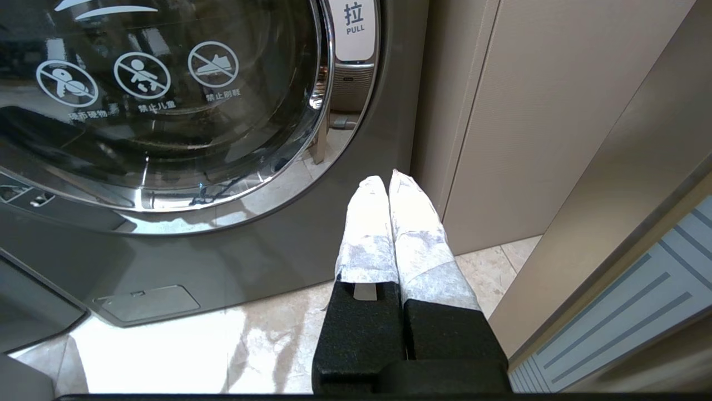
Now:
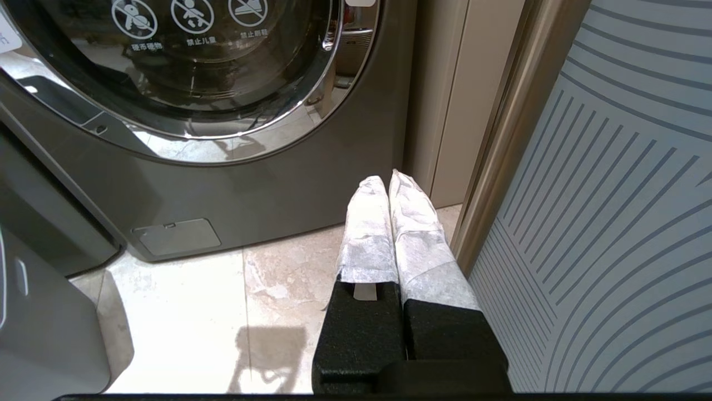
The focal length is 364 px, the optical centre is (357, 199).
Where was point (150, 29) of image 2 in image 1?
[89, 95]
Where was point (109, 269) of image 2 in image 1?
[72, 335]
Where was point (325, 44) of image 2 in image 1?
[312, 101]
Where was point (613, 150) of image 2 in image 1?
out of view
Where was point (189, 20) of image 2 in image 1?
[139, 84]
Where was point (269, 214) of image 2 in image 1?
[254, 276]
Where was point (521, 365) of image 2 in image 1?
out of view
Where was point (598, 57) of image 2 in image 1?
out of view
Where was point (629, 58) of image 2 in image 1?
out of view
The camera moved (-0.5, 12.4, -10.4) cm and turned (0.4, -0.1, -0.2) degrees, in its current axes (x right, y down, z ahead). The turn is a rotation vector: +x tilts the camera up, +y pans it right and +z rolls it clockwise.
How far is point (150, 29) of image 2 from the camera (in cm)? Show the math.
In image 1: (89, 95)
Lens distortion: small
With the camera's turn undone = (89, 95) rotated by (-0.4, 0.1, 0.2) degrees = (91, 97)
Parallax in y = 97 - 29 = 68 px
Pixels from centre = 97 - 199 = -102 px
Depth = (focal length * move down - pixels from centre * move ahead) / parallax = (364 * 12.4 - (-102) * (-10.4)) / 68 = (4513.6 - 1060.8) / 68 = 3452.8 / 68 = 50.8 cm
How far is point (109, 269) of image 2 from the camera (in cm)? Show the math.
In image 1: (72, 335)
Lens distortion: small
With the camera's turn undone = (72, 335) rotated by (-0.4, 0.1, 0.2) degrees = (72, 337)
Parallax in y = 337 - 269 = 68 px
Pixels from centre = 337 - 199 = 138 px
Depth = (focal length * move down - pixels from centre * move ahead) / parallax = (364 * 12.4 - 138 * (-10.4)) / 68 = (4513.6 - (-1435.2)) / 68 = 5948.8 / 68 = 87.5 cm
